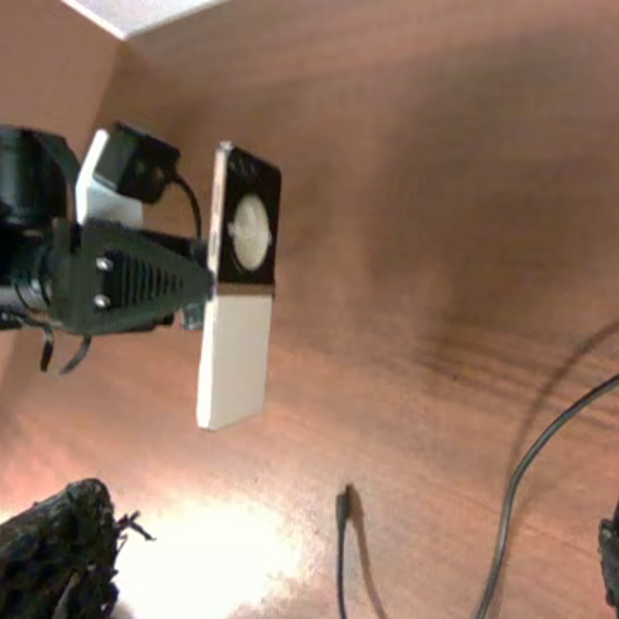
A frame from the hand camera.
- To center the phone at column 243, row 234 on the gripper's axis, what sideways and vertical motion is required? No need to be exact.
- 75 mm to the left, then 27 mm down
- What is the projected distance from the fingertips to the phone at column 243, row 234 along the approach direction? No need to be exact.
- 247 mm
